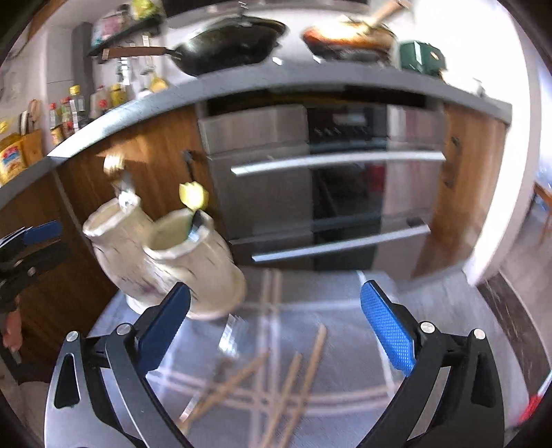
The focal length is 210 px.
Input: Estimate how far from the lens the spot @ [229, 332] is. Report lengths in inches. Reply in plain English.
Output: Somewhere near 9 inches.
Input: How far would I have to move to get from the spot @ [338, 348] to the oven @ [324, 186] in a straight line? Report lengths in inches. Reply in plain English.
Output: They're about 14 inches apart.
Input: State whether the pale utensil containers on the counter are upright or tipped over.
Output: They are standing upright.
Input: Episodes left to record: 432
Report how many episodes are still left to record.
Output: There are 432 episodes left to record.
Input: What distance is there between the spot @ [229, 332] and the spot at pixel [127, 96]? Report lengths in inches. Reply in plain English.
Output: Just about 43 inches.
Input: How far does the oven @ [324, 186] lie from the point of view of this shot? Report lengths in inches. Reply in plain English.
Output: Looks like 18 inches.
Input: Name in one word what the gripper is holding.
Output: Nothing
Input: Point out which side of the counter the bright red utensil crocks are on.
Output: The crocks are off-white, not red; they're on the left.
